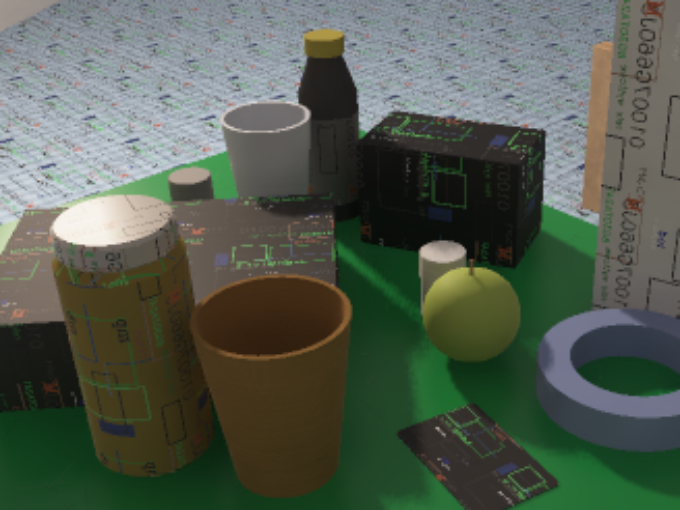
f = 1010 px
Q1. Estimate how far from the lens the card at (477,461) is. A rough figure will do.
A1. 55 cm

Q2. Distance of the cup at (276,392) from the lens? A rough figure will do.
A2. 49 cm

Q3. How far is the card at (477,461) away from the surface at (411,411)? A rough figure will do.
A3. 6 cm

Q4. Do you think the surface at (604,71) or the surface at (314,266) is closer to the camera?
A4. the surface at (314,266)

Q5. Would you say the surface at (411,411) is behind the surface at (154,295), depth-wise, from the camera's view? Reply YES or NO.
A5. YES

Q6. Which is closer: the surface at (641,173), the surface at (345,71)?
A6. the surface at (641,173)

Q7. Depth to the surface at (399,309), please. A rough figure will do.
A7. 70 cm

